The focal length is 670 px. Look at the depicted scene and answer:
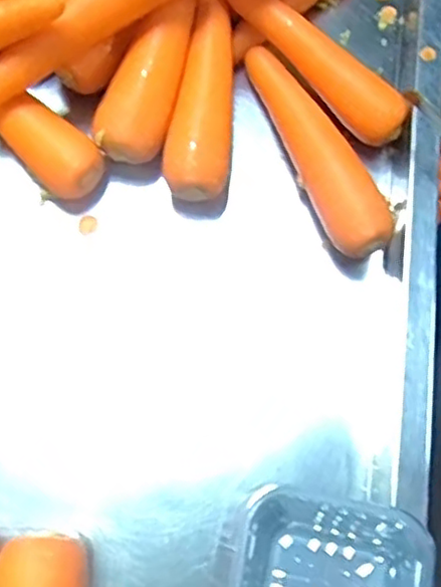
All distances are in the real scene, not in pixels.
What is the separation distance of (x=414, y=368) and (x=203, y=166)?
0.195 metres

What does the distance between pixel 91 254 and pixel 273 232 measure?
0.453 feet

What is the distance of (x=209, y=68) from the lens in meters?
0.485

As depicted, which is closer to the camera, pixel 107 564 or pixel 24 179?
pixel 107 564

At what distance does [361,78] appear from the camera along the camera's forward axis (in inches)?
19.06

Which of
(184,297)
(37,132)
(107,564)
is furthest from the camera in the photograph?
(184,297)

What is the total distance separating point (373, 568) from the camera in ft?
1.132

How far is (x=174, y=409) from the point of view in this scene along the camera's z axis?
487 millimetres

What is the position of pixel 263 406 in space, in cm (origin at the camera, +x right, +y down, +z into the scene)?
(3.2, 8.2, 50.0)

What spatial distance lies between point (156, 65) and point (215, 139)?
0.067m

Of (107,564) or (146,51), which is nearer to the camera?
(107,564)

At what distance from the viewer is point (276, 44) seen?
49.8 centimetres

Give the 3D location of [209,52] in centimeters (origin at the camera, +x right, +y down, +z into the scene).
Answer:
(-0.8, -18.0, 48.9)

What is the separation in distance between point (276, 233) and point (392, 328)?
0.113 metres

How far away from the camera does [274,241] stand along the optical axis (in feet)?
1.698

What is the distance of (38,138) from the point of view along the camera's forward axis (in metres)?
0.464

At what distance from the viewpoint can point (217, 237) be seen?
0.517 metres

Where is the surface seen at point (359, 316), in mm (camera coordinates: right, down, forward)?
(106, 17, 510)

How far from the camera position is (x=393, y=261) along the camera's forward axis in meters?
0.490

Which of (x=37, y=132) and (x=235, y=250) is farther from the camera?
(x=235, y=250)

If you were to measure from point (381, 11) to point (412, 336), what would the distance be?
299 mm

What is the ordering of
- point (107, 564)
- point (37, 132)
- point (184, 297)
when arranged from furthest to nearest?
1. point (184, 297)
2. point (37, 132)
3. point (107, 564)

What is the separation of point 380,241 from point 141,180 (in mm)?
185
